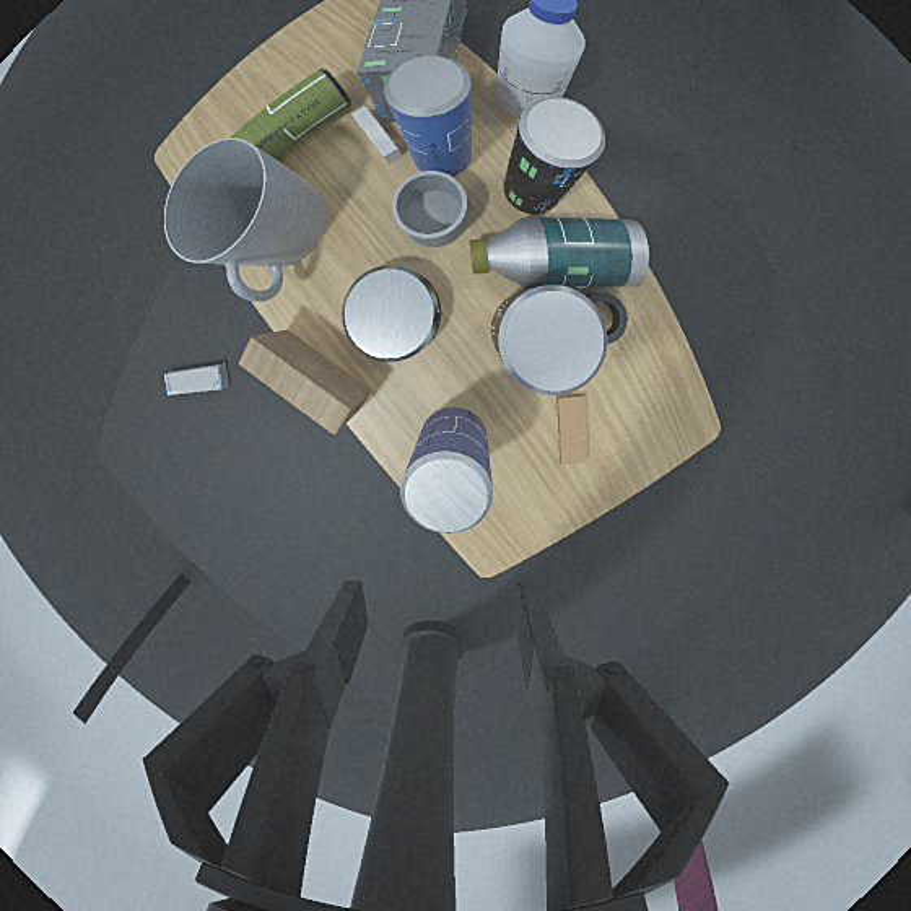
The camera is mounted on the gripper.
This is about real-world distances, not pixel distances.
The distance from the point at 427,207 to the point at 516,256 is 10.5 cm.
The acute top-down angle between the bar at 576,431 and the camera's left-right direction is 82°.
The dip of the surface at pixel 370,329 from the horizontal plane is 0°.
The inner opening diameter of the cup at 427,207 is 5.2 cm.
